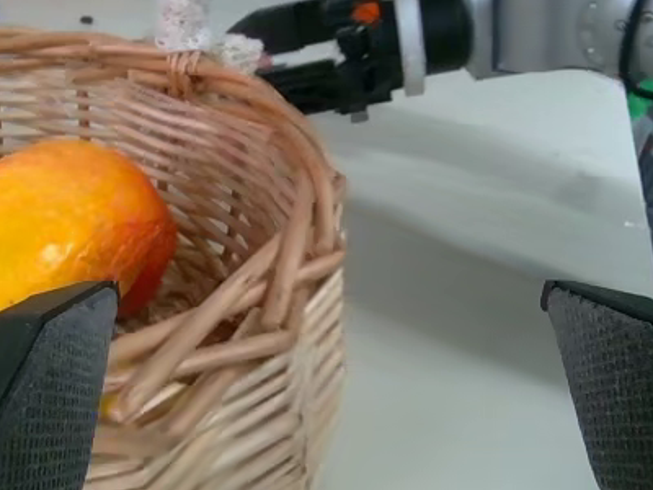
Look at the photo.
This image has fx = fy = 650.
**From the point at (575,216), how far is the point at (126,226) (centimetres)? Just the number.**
30.2

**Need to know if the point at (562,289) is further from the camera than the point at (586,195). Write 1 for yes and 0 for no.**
0

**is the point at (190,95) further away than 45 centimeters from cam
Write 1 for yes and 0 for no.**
0

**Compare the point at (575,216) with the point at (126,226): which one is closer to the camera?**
point at (126,226)

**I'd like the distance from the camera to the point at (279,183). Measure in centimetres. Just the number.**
20.1

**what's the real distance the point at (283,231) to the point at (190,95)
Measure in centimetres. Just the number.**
10.5

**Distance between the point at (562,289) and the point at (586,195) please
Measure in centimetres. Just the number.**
36.2

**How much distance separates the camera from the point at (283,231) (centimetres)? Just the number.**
14.8

